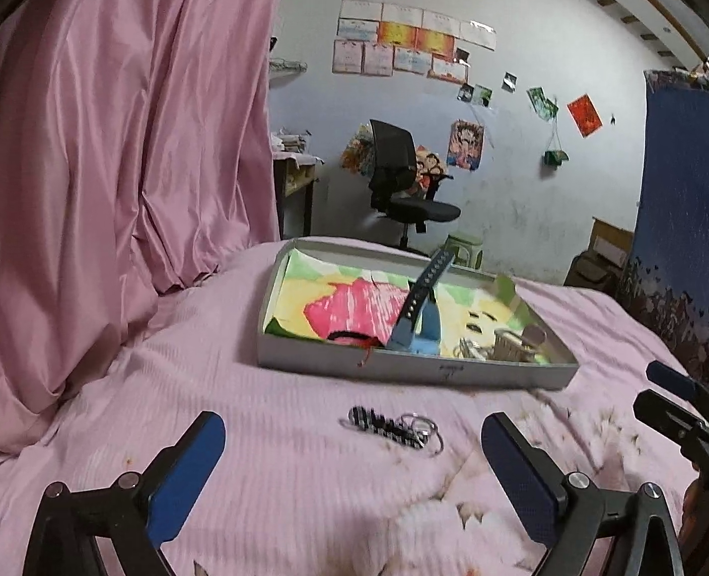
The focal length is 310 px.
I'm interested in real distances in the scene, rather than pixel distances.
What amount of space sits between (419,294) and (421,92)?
2175mm

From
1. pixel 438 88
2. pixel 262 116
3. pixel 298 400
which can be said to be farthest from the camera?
pixel 438 88

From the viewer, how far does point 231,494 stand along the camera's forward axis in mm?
120

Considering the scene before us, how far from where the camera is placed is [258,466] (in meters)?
0.143

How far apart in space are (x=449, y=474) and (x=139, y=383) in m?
0.235

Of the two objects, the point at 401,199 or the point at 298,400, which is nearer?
the point at 298,400

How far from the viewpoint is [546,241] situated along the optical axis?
2.255 metres

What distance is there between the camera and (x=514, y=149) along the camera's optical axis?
6.540ft

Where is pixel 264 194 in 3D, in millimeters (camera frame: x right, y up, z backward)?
(-293, 315, -962)

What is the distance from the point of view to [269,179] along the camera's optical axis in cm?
94.8

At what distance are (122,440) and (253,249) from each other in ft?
1.517

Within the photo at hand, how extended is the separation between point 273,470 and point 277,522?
3.6 centimetres

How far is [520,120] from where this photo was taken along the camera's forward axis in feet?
6.215

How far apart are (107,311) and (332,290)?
29.6 cm

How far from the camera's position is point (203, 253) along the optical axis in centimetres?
70.3

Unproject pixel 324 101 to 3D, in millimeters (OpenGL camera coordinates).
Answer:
(-205, 1321, -1896)

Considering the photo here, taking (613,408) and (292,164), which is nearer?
(613,408)

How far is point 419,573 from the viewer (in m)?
0.093

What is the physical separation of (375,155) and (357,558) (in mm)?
1815

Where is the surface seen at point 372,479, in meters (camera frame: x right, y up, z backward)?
(0.010, -0.107, -0.151)

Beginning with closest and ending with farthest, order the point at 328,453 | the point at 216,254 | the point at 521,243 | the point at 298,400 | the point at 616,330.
1. the point at 328,453
2. the point at 298,400
3. the point at 616,330
4. the point at 216,254
5. the point at 521,243

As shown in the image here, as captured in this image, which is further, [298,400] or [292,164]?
[292,164]

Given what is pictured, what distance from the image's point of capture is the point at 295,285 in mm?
385
